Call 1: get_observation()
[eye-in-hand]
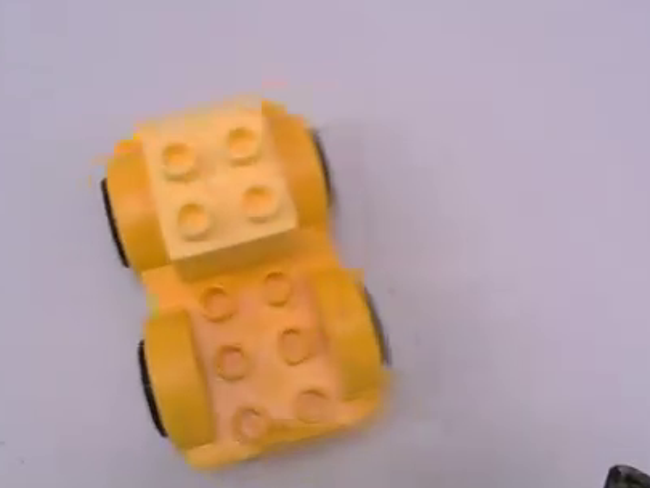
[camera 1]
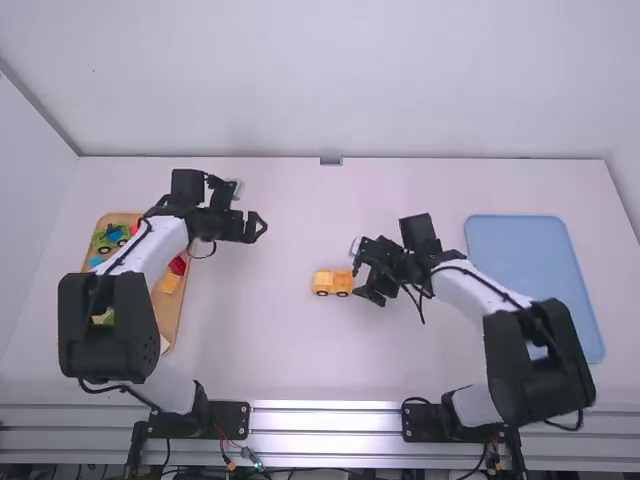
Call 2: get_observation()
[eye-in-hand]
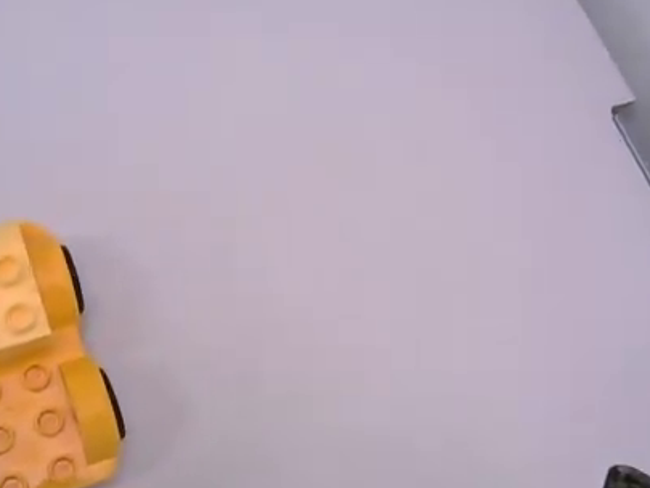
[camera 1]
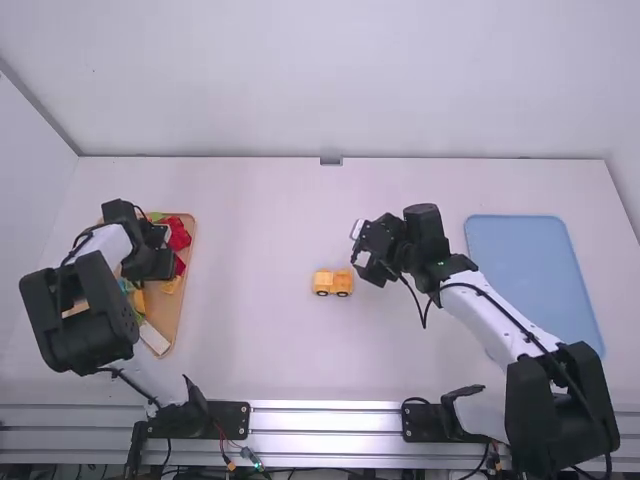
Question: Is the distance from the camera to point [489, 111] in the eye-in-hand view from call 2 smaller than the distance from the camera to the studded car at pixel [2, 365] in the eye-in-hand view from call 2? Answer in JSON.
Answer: {"value": false}

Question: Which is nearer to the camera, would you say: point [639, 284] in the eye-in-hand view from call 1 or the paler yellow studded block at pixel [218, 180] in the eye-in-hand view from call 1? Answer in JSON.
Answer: {"value": "paler yellow studded block at pixel [218, 180] in the eye-in-hand view from call 1"}

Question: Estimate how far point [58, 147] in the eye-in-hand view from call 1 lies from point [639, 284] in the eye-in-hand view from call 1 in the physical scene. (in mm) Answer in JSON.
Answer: {"value_mm": 184}

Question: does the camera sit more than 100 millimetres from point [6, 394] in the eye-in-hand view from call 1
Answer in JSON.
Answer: {"value": true}

